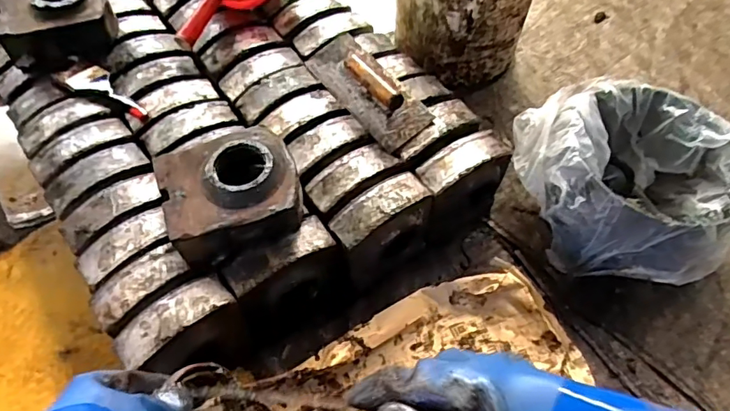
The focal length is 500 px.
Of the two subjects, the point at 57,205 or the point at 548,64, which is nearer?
the point at 57,205

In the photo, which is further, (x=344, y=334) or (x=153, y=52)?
(x=153, y=52)

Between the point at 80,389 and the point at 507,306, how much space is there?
2.069 feet

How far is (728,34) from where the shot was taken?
3.940 ft

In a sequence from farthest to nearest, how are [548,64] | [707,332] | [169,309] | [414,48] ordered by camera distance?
[548,64], [414,48], [707,332], [169,309]

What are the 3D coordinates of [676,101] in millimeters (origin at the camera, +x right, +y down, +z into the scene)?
(537, -180, 870)

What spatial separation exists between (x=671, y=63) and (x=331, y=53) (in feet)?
2.607

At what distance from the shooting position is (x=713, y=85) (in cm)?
109.9

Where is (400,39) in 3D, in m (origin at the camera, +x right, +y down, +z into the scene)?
(0.077, -0.361, 1.097)

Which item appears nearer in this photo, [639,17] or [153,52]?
[153,52]

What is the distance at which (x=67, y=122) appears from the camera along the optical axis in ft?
2.771

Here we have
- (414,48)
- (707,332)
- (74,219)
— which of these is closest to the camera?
(74,219)

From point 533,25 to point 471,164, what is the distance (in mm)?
619

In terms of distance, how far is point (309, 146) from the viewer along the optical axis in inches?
32.00

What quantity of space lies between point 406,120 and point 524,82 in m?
0.447

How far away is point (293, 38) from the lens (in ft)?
3.181

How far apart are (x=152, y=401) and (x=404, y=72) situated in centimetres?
67.9

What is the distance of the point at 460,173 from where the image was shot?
786mm

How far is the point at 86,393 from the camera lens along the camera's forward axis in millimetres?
354

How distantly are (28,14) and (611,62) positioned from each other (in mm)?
1179

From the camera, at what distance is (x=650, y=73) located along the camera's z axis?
113.3cm

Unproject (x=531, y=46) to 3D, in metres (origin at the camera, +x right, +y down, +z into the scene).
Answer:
(0.394, -0.378, 1.197)

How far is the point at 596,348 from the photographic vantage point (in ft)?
2.673
